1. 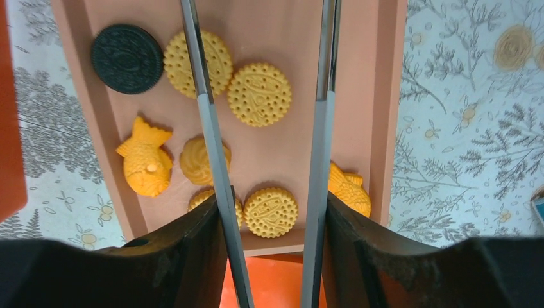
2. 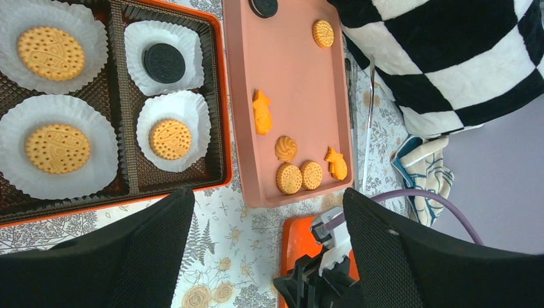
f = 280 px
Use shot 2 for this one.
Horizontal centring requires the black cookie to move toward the right.
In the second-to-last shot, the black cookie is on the left.
